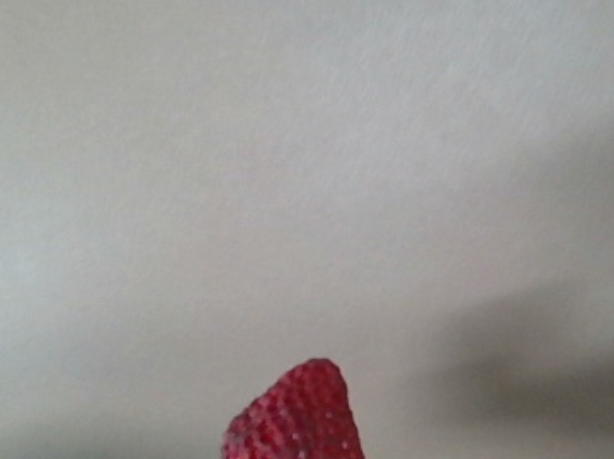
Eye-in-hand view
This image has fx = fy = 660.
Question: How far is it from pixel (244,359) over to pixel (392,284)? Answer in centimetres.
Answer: 7.4

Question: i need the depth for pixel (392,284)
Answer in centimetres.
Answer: 23.3

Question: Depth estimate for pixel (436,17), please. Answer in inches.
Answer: 8.2

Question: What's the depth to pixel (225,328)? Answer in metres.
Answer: 0.269

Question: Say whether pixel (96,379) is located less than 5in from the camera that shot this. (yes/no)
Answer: no

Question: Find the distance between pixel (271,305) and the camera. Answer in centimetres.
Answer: 25.7

